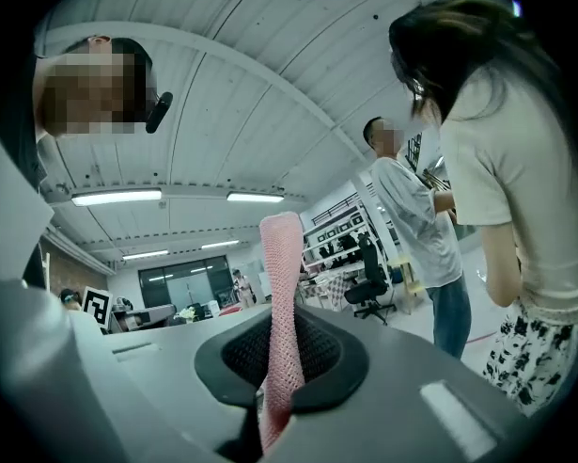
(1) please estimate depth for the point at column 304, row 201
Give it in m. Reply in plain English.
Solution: 3.94 meters or so.
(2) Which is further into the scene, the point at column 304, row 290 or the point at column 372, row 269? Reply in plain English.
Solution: The farther one is the point at column 304, row 290.
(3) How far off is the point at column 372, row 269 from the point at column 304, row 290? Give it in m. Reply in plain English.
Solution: ~1.06 meters
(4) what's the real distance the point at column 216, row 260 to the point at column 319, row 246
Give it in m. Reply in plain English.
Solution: About 3.85 meters, straight-line.
